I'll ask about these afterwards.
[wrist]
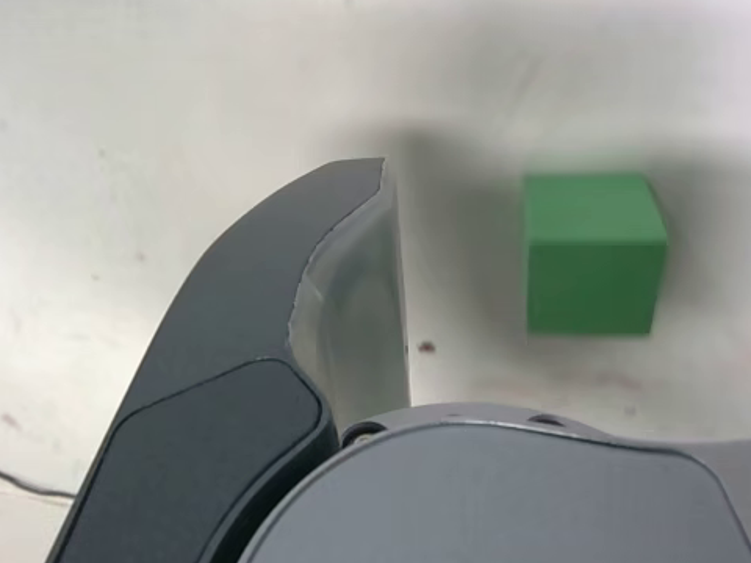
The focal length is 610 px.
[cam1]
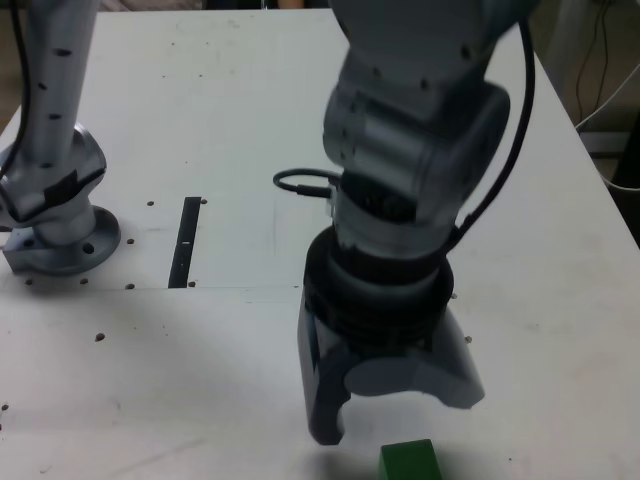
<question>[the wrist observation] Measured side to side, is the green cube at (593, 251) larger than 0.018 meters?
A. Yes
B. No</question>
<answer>A. Yes</answer>
